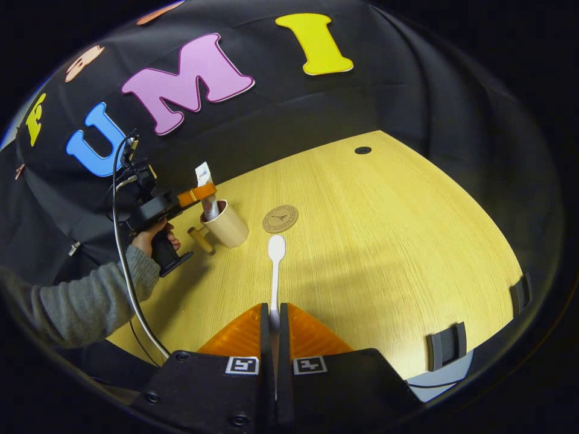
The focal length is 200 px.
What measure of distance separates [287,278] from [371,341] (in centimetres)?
19.0

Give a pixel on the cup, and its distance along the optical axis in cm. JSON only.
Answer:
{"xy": [228, 226], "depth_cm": 40.8}

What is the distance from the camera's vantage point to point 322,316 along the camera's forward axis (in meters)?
0.248

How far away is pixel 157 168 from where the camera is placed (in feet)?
1.954

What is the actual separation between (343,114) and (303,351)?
0.716 metres

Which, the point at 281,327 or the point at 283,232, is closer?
the point at 281,327

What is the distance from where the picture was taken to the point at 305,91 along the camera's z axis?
49.1 cm

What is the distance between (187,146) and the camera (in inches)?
22.10

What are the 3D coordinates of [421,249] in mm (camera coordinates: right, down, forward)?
(218, 57, 261)

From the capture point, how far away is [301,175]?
0.570m

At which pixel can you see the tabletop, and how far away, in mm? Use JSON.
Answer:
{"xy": [392, 241], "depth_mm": 298}

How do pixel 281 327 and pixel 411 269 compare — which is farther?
pixel 411 269

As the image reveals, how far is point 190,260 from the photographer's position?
47.5 cm

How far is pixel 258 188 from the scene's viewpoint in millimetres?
600

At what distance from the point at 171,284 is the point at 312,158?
618 mm

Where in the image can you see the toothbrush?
(275, 272)

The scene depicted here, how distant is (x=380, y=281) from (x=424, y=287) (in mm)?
74

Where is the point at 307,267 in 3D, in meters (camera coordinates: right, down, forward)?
(0.033, 0.100, 0.329)

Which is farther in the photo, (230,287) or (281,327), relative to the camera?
(230,287)

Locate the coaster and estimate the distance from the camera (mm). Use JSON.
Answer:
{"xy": [280, 217], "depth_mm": 459}

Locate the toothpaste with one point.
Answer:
[204, 175]

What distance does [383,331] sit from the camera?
194 millimetres
